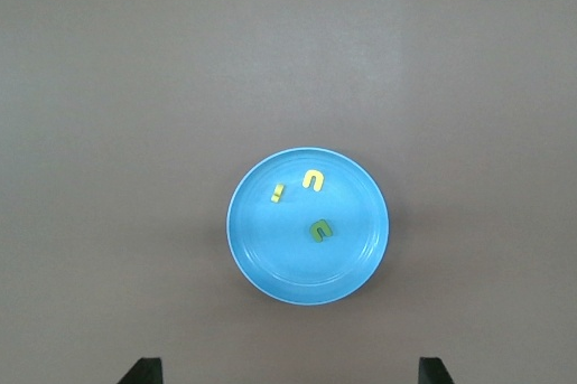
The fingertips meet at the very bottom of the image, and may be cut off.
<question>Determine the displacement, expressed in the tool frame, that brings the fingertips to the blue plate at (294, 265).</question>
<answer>left by 2.3 centimeters, down by 5.3 centimeters and forward by 39.0 centimeters</answer>
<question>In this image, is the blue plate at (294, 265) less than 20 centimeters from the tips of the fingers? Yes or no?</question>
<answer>no</answer>
